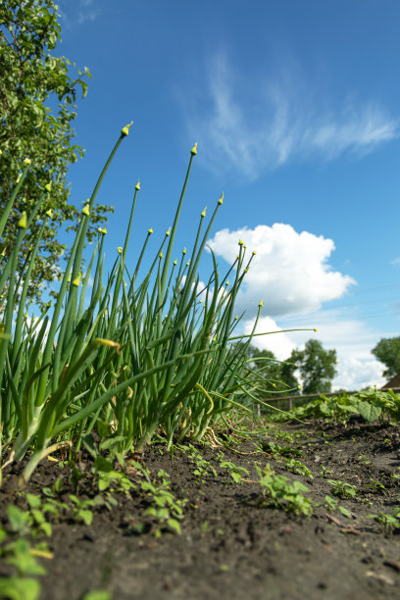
the green sprout in soil seen at (282, 491) depth (from camera)	67.0 cm
direct distance the spot at pixel (124, 440)–the small weed seedling seen at (160, 502)	18.0 cm
3D distance between the green sprout in soil seen at (282, 491) and the spot at pixel (269, 486)	3.5 cm
the small weed seedling seen at (160, 502) depth value	59.1 cm
depth reading for the spot at pixel (124, 440)	75.0 cm
distance camera to the spot at pixel (269, 486)	65.0 cm
